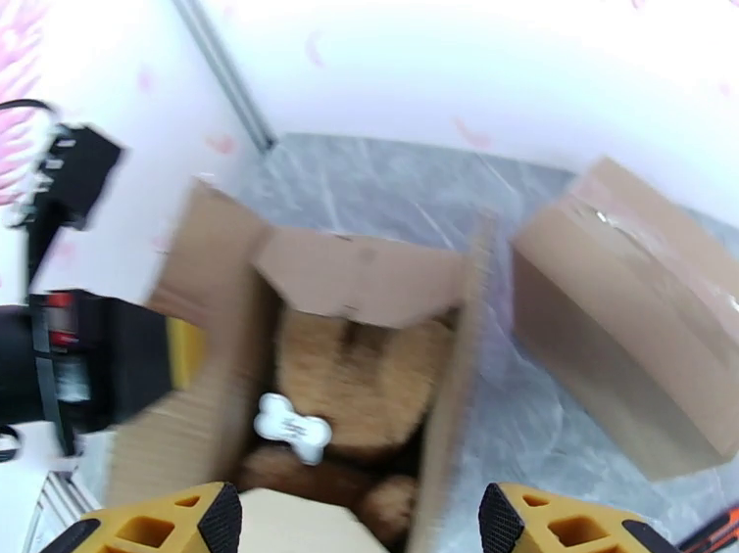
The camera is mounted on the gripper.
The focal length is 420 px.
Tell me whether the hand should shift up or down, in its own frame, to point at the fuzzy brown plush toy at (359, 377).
To aim directly at the fuzzy brown plush toy at (359, 377), the end effector must shift, in its own frame, down.
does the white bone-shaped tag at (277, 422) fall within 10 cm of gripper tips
No
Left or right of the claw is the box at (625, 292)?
The answer is right.
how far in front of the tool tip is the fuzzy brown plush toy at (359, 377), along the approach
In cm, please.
Around 15.8 cm to go.
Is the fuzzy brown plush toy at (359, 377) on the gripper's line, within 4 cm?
No
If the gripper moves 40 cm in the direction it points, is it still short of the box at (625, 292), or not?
No
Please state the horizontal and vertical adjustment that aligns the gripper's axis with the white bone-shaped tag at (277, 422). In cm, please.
Move the gripper 5.6 cm to the left and 11.1 cm down.
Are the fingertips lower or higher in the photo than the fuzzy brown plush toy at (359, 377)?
In the photo, the fingertips appear lower than the fuzzy brown plush toy at (359, 377).
